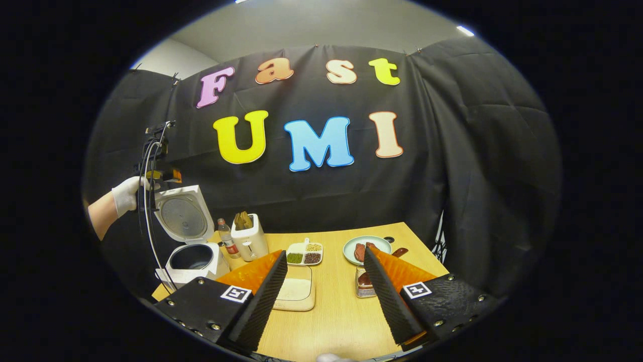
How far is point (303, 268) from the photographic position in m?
0.543

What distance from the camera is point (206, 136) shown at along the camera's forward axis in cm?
73.6

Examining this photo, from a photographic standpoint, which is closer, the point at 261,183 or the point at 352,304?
the point at 352,304

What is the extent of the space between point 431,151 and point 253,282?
3.419ft

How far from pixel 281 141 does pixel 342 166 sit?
363 mm

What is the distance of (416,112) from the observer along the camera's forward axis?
0.800m

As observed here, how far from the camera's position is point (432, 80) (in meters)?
0.662

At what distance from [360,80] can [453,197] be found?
0.941m

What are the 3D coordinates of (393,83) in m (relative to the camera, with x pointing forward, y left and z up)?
(0.770, -0.446, 0.731)

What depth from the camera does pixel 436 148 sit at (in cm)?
77.9

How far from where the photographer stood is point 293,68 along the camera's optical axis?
71.6 cm

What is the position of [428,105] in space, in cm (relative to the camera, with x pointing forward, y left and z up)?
(76.1, -67.5, 57.2)

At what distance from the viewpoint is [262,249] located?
23.10 inches

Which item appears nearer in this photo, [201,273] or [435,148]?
[201,273]

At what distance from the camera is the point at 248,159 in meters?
0.802

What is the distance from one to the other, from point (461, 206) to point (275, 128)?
112.5 centimetres

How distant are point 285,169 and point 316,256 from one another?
1.690 ft

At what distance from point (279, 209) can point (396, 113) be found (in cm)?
93.2

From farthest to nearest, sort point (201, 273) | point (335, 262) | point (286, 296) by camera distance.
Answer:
point (335, 262), point (286, 296), point (201, 273)

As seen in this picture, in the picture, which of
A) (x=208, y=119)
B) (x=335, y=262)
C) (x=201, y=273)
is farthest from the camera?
(x=208, y=119)

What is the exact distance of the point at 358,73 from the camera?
75.4 cm

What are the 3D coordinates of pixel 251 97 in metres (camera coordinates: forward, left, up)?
(0.730, 0.401, 0.555)

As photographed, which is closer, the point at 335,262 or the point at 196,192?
the point at 196,192
